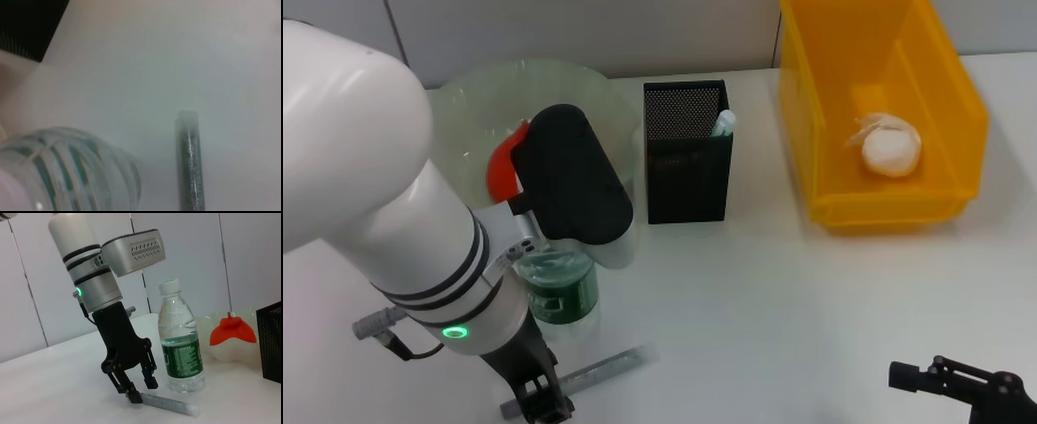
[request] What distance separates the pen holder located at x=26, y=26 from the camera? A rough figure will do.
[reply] The depth is 199 millimetres.
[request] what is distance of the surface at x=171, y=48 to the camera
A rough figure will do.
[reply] About 231 millimetres from the camera.
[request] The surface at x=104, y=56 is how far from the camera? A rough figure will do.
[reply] 233 millimetres or so.
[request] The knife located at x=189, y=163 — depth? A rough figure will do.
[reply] The depth is 207 millimetres.
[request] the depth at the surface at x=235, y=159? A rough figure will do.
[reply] Roughly 206 millimetres from the viewpoint.
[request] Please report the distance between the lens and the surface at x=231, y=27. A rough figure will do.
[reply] 232 millimetres.
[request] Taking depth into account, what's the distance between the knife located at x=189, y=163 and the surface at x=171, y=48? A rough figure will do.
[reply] I'd say 97 millimetres.
